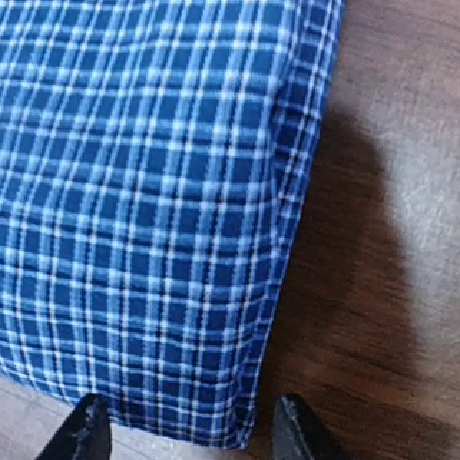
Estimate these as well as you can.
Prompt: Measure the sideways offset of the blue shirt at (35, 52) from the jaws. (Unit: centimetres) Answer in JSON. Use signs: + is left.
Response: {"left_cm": 3.7}

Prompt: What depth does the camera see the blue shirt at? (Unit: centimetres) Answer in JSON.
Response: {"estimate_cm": 10.9}

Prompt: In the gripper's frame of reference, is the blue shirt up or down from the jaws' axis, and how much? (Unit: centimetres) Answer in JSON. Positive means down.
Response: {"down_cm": -6.6}

